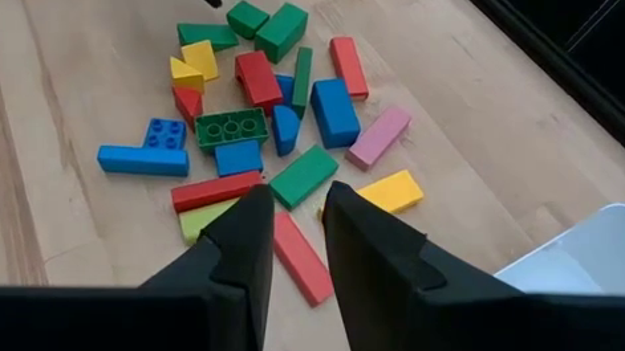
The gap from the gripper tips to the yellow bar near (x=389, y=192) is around 0.284 metres.
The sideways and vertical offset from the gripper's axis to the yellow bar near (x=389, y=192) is 0.099 metres right and 0.131 metres down.
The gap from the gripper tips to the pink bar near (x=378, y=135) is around 0.311 metres.
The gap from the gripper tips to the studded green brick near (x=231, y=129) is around 0.291 metres.
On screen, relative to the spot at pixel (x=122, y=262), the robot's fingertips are higher.
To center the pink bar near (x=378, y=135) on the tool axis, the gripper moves 0.099 metres right and 0.097 metres down.
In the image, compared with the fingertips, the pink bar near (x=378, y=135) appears higher.
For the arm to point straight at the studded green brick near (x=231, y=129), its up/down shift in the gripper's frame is 0.088 metres down.
